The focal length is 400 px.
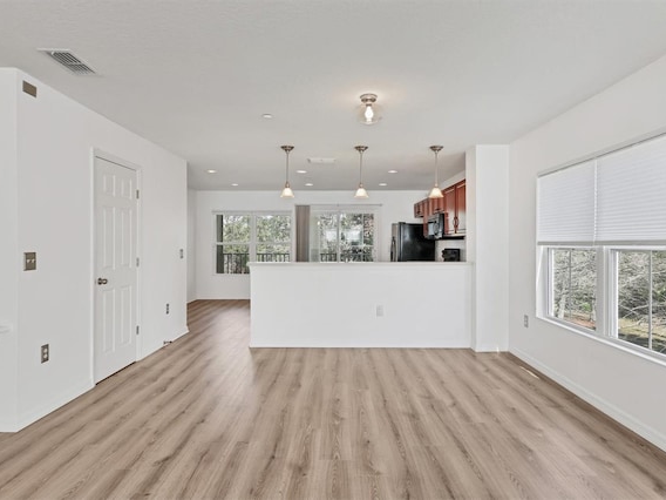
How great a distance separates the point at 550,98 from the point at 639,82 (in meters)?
0.60

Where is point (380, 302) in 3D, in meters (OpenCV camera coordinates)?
(0.59, 0.65, 5.04)

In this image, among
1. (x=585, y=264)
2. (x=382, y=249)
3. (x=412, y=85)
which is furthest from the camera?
(x=382, y=249)

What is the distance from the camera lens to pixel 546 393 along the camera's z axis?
3.45m

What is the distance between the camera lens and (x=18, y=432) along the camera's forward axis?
2.72 metres

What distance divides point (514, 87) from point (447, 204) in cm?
342

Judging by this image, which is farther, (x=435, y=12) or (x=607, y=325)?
(x=607, y=325)

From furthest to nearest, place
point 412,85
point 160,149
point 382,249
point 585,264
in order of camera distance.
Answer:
point 382,249
point 160,149
point 585,264
point 412,85

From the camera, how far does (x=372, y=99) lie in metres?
3.15

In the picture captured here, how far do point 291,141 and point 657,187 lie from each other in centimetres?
331

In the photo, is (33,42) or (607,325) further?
(607,325)

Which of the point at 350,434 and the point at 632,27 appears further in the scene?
the point at 350,434

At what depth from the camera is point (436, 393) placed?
345 centimetres

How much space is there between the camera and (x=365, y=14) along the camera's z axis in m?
2.06

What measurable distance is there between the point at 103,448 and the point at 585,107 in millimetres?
4292

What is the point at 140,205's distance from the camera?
175 inches

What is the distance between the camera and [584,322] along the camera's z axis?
11.4ft

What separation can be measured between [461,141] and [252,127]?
7.59 ft

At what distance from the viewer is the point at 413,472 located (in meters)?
2.26

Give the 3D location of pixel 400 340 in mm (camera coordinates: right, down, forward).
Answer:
(841, 1136, 5030)

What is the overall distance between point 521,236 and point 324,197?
504cm

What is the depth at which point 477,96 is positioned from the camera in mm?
3182

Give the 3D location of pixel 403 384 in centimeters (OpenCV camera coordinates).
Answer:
(65, 123, 369)
